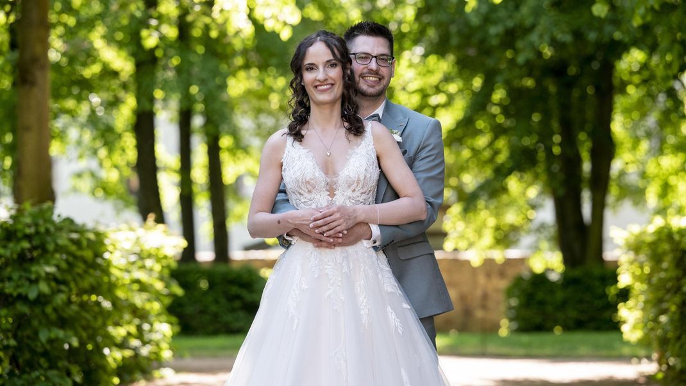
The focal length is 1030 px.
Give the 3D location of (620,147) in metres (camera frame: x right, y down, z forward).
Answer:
(6.51, -1.07, 24.05)

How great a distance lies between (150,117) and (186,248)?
2.65m

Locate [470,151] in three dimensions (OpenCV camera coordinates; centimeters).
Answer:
(253, -84, 2042)

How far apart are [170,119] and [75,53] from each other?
5.58m

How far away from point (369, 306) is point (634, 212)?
4375cm

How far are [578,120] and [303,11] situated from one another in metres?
5.25

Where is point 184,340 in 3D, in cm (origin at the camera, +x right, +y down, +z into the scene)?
(-265, 247, 1720)

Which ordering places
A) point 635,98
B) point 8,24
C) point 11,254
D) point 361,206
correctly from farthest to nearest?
point 635,98, point 8,24, point 11,254, point 361,206

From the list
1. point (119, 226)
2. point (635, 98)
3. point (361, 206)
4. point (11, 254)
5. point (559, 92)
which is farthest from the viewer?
point (635, 98)

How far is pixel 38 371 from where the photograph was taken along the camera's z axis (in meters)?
7.53

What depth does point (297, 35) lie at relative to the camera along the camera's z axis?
17.8 metres

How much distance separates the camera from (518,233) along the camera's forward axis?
2280cm

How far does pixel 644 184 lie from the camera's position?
81.6ft

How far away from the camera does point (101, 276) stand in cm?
838

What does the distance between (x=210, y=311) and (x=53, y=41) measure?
5.67 meters

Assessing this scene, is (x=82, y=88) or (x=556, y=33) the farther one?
(x=82, y=88)

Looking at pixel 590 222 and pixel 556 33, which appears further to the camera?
pixel 590 222

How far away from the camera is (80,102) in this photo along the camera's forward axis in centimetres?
1845

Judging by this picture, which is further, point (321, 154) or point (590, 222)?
point (590, 222)

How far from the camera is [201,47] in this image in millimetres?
18469

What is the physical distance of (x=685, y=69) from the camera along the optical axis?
10539 mm

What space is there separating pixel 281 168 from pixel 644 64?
14.6 m

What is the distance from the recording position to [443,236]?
1156 inches
